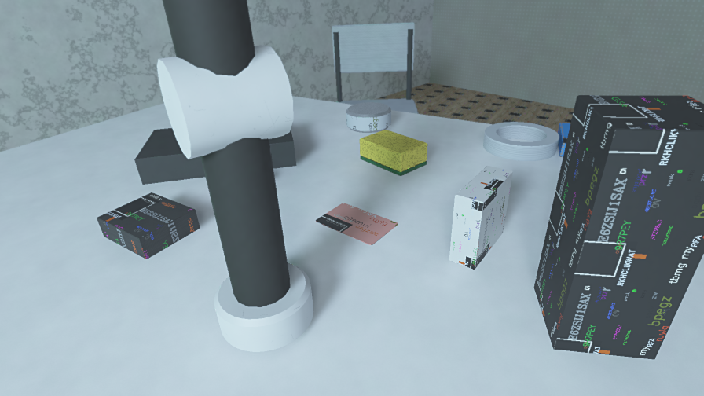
> From where the camera stands, is the point at [649, 210] or the sponge seen at [394, 152] closer?
The point at [649, 210].
> From where the camera stands, is the box seen at [624, 224] or the point at [8, 56] closer?
The box seen at [624, 224].
> From where the camera stands, is the point at [76, 365] or the point at [262, 48] closer?
The point at [262, 48].
> From where the camera stands, is the point at [244, 175] or the point at [311, 152] closer?
The point at [244, 175].
> Any idea how far the box seen at [624, 224] is from the sponge seen at [394, 152]? [cm] Roughly is fine.
35 cm.
> What's the range from the camera to the point at [696, 178]? [cm] Roughly is fine.
24 cm.
> What's the spatial distance between the point at [244, 175] and the point at [649, 210]? [cm] Roughly is fine.
25 cm.
> What distance separates the point at [76, 365] from the point at [262, 48]? [cm] Roughly is fine.
28 cm.
